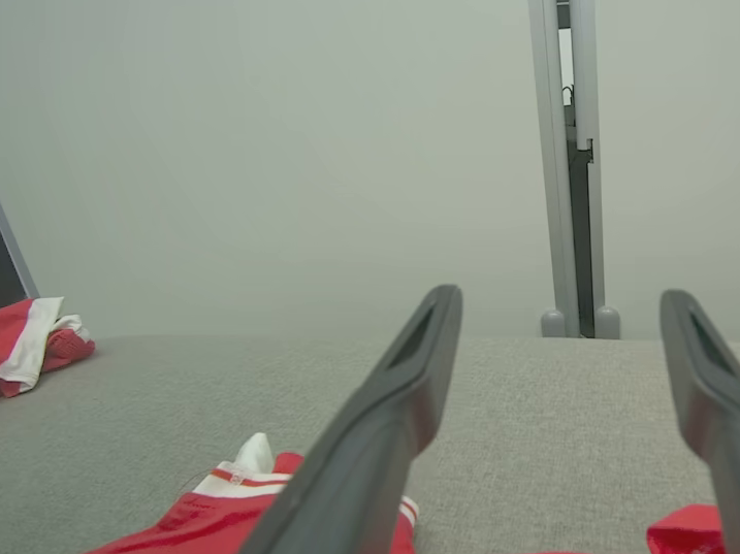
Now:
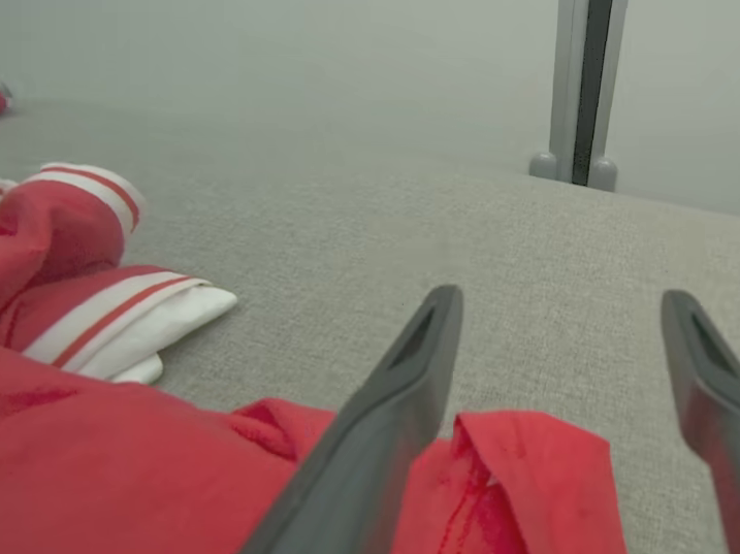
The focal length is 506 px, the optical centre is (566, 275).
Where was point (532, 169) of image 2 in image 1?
[544, 329]
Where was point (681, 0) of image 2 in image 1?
[644, 173]
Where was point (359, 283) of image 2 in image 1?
[432, 453]
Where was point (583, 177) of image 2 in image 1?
[590, 329]
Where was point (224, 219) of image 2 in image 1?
[309, 418]
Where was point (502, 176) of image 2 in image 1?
[526, 343]
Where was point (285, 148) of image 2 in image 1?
[342, 349]
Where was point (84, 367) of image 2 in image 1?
out of view
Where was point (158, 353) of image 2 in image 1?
hidden
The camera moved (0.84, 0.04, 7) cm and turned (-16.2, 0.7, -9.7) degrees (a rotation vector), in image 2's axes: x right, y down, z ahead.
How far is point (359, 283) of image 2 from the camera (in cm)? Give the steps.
Same point in image 1: (432, 453)
Lens distortion: small
Without the rotation = (432, 453) rotated by (16.2, -0.7, 9.7) degrees = (417, 280)
Disparity in x = 417 − 359 = 58 px
Pixels from centre = 417 − 566 = -149 px
Depth = (focal length × move right − pixels from centre × move ahead) / disparity = (506 × 0.84 − (-149) × 7) / 58 = (425.04 − (-1043)) / 58 = 1468.04 / 58 = 25.3 cm
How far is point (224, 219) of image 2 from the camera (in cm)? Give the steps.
Same point in image 1: (309, 418)
Lens distortion: small
Without the rotation = (309, 418) rotated by (16.2, -0.7, 9.7) degrees = (300, 228)
Disparity in x = 300 − 224 = 76 px
Pixels from centre = 300 − 566 = -266 px
Depth = (focal length × move right − pixels from centre × move ahead) / disparity = (506 × 0.84 − (-266) × 7) / 76 = (425.04 − (-1862)) / 76 = 2287.04 / 76 = 30.1 cm
